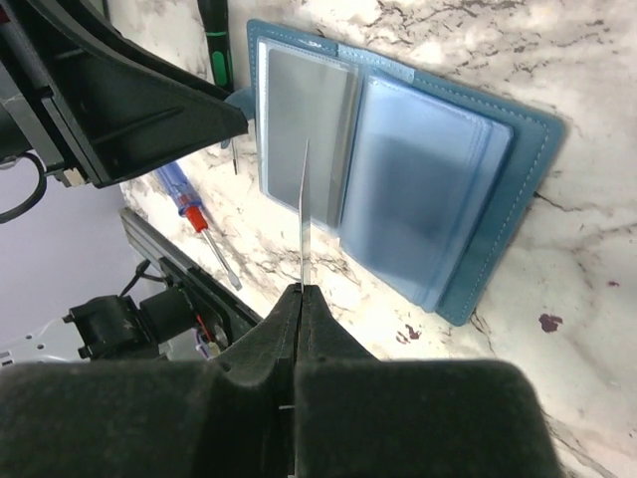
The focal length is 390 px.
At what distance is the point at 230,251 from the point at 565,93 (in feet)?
1.03

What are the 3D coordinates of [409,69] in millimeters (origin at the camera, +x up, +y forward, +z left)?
(70, 157, -36)

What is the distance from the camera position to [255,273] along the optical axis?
1.165 feet

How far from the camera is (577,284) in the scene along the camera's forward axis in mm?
140

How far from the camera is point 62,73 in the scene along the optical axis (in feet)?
0.59

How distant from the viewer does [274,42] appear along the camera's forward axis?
7.35 inches

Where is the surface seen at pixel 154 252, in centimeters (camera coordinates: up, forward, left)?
(-1.7, 62.6, 26.9)

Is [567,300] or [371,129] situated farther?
[371,129]

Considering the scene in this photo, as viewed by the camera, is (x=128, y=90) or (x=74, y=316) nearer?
(x=128, y=90)

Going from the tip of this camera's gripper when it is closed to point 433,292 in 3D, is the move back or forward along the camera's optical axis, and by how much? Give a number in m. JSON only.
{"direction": "forward", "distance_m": 0.032}

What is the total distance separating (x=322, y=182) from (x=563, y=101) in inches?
4.56

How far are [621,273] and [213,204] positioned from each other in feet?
1.05

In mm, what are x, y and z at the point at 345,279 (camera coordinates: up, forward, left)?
(-24, 251, -16)

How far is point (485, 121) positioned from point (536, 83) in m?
0.02

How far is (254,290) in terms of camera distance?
0.37 m

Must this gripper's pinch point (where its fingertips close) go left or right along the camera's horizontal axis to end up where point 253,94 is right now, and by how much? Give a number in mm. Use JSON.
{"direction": "left", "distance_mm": 34}

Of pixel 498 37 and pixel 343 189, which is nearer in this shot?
pixel 498 37

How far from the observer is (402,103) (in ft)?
0.51

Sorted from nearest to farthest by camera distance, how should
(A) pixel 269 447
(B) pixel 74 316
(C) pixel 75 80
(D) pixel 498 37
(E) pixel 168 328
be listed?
(A) pixel 269 447, (D) pixel 498 37, (C) pixel 75 80, (B) pixel 74 316, (E) pixel 168 328

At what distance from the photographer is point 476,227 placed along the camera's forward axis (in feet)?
0.51

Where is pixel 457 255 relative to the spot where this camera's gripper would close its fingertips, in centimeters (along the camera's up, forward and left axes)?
(1.4, 1.5, -6.3)

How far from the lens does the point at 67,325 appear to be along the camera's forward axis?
0.43 metres

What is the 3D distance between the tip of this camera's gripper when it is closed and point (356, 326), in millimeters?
122

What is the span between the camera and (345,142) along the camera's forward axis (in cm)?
18.8

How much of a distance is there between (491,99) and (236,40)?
172mm

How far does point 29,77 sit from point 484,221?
21.5cm

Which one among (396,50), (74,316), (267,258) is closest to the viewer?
(396,50)
